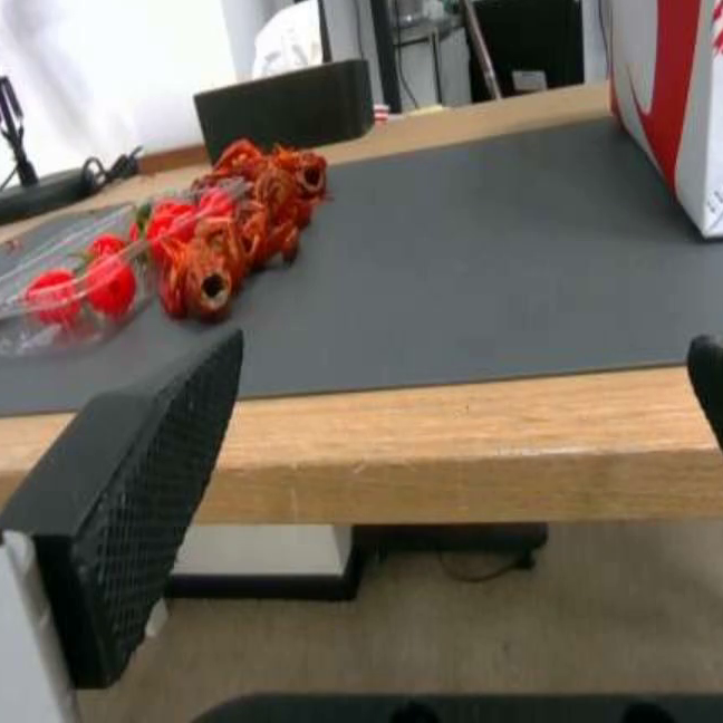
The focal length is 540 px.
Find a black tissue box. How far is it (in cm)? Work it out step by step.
Location: (320, 105)
Opposite edges: (201, 128), (370, 94)
Apparent size = √((370 - 201)² + (128 - 94)²) = 172 px
True size ≈ 24.4 cm
Distance = focal length × true size / apparent size = 540 × 24.4 / 172 = 76.6 cm
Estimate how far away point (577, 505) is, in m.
0.170
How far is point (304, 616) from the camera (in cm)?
119.4
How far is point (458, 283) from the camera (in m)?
0.280
